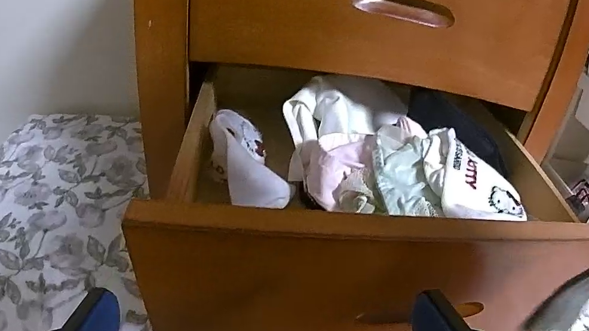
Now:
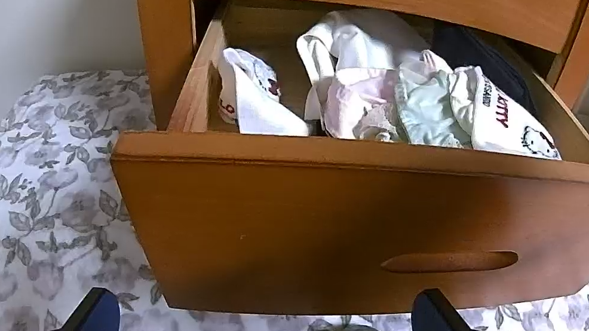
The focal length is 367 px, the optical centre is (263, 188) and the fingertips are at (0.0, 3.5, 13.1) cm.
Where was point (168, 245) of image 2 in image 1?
[164, 301]
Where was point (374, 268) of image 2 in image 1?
[350, 321]
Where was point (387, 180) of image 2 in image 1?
[363, 248]
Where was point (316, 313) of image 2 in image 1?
out of view
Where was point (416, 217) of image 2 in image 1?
[388, 277]
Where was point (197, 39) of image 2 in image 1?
[190, 102]
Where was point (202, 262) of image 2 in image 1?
[195, 315]
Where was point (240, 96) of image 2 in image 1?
[230, 161]
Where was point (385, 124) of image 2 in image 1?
[362, 188]
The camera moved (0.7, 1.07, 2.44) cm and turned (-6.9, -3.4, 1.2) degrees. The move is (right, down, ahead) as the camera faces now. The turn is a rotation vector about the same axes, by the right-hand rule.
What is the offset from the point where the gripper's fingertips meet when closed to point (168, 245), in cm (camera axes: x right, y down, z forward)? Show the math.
In image 1: (164, 301)
Lens distortion: small
Without the rotation = (164, 301) rotated by (6.9, 3.4, -1.2) degrees = (191, 255)
Disparity in x = 191 - 168 = 23 px
Pixels from centre = 191 - 263 = -72 px
Depth = (focal length * move right - pixels from centre * move ahead) / disparity = (367 * 0.7 - (-72) * 2.44) / 23 = (256.9 - (-175.68)) / 23 = 432.58 / 23 = 18.8 cm
Right of the camera: about -5.0 cm
Down from the camera: about 3.0 cm
From the fingertips = (right, down, depth) - fingertips = (-5.0, 3.0, 18.8) - (0.0, 3.5, 13.1) = (-5.0, -0.5, 5.7) cm
Between the fingers? no
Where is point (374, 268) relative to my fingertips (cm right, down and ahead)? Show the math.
In image 1: (350, 321)
Lens distortion: small
Without the rotation = (350, 321) rotated by (6.9, 3.4, -1.2) degrees = (372, 273)
Disparity in y = 273 - 268 = 5 px, too small to triangulate
Depth by eye: about 20.0 cm
Right of the camera: about 6.4 cm
Down from the camera: about 4.6 cm
From the fingertips = (right, down, depth) - fingertips = (6.4, 4.6, 20.0) - (0.0, 3.5, 13.1) = (6.4, 1.1, 6.9) cm
Between the fingers? no
